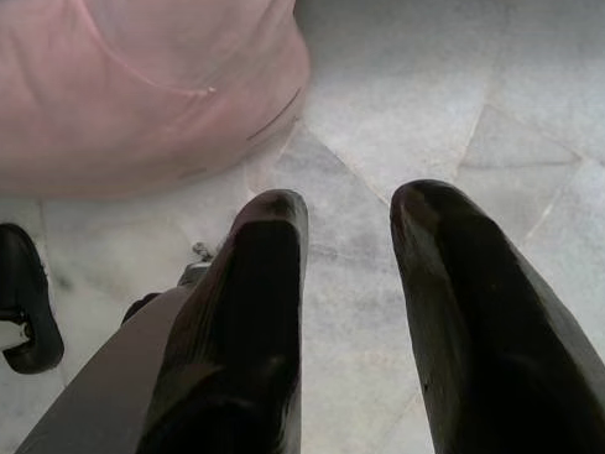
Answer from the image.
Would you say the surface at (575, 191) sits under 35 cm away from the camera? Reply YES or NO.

NO.

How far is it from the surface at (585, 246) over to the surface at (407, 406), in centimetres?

About 29.9 cm.

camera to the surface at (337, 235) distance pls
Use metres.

About 0.652 m.

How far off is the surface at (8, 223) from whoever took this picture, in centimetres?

About 62.0 cm.

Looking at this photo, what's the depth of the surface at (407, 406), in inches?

About 25.6 in.

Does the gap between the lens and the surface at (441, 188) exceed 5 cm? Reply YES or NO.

YES.

